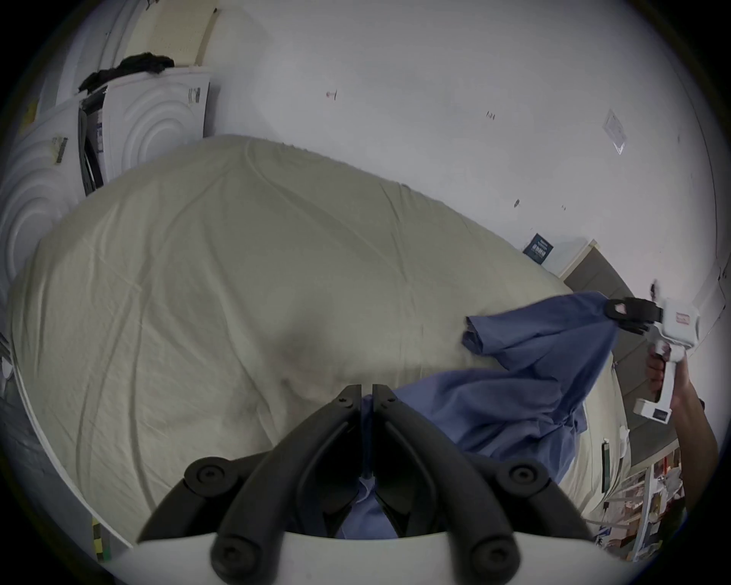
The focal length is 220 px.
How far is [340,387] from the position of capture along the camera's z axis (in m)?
0.216

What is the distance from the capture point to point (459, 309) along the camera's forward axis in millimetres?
371

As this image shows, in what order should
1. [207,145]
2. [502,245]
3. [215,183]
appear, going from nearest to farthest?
[215,183], [207,145], [502,245]

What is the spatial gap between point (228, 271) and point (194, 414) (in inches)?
7.26

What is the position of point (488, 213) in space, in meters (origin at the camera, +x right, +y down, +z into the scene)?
(0.607, -0.395, 0.914)

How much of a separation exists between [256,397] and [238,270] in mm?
170

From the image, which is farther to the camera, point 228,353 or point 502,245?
point 502,245

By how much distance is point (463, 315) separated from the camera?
0.362 meters

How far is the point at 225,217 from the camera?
317 mm

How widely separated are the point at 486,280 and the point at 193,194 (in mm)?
711

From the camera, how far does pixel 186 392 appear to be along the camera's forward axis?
0.492 ft

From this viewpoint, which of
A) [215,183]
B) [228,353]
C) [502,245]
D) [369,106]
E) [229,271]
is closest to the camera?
[228,353]

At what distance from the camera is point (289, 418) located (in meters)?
0.178

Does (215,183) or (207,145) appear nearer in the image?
(215,183)

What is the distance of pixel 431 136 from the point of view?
2.396ft

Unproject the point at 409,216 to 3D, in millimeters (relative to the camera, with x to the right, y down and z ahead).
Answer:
(125, -216, 578)

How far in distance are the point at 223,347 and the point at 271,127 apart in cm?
105.5

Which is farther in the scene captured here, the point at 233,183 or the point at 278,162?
the point at 278,162

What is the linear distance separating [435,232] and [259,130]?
38.05 inches

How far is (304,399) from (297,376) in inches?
1.03

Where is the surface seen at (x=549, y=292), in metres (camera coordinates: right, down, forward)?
(0.755, -0.003, 0.679)

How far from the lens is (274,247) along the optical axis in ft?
1.019

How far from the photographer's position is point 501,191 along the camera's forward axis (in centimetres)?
82.2
